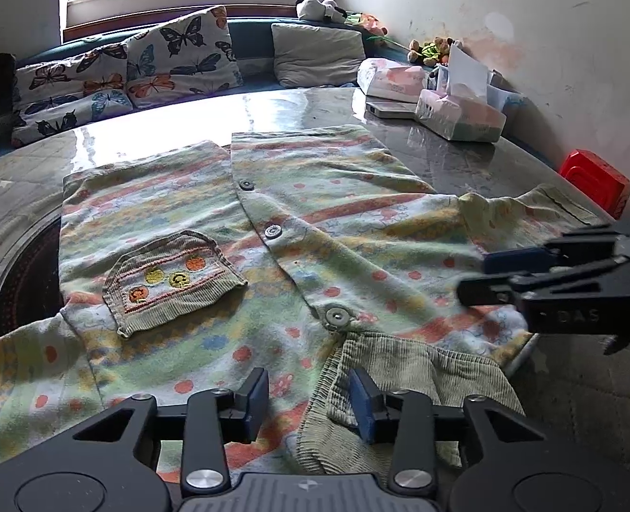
I need to know which of the spot at pixel (54, 186) and the spot at pixel (528, 362) is farther from the camera. Format: JSON
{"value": "spot at pixel (54, 186)"}
Next, the distance between the spot at pixel (528, 362) and the spot at pixel (29, 431). (Unit: cm) Format: JSON
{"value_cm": 29.8}
For this image, determine the depth of the spot at pixel (495, 323). (Unit: cm) Format: JSON
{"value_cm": 20.6}
Estimate depth: the spot at pixel (199, 22). (Unit: cm) Format: JSON
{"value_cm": 147.2}
